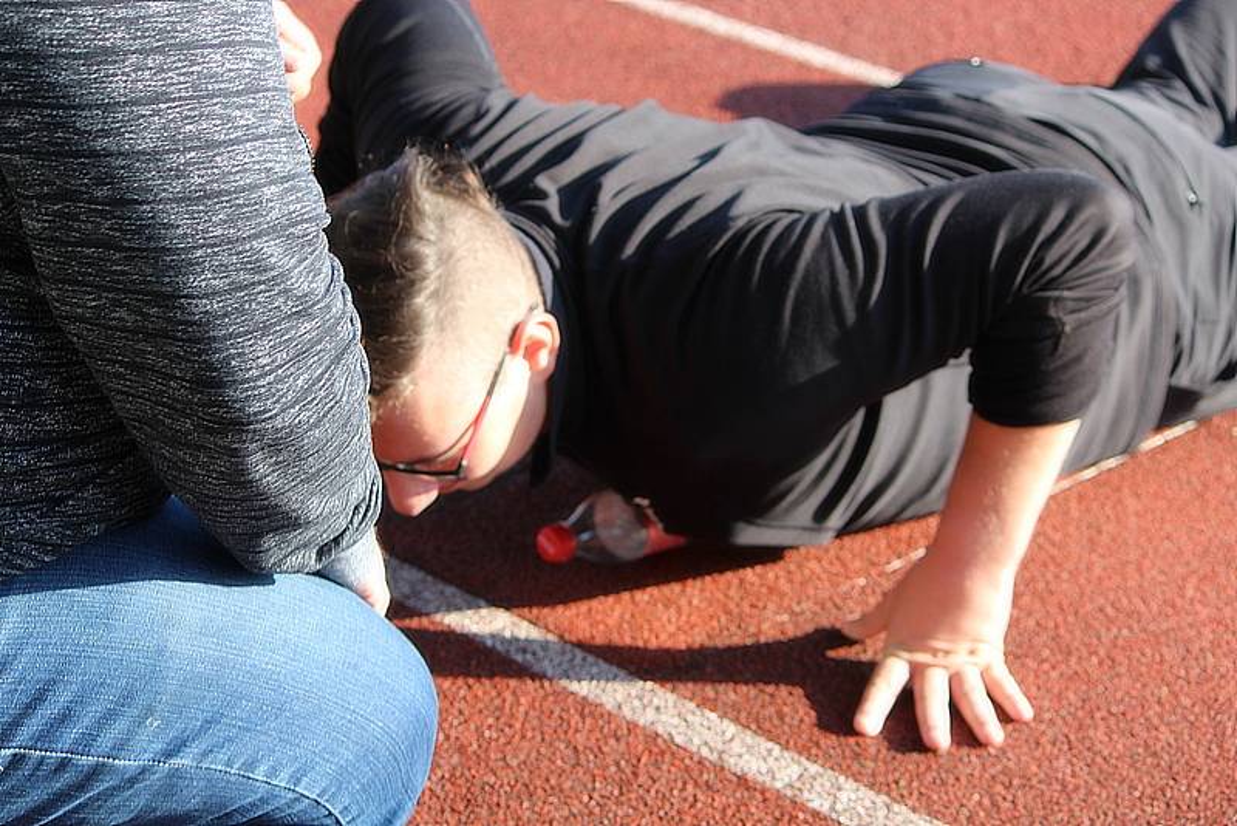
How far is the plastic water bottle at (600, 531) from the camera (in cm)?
262.9
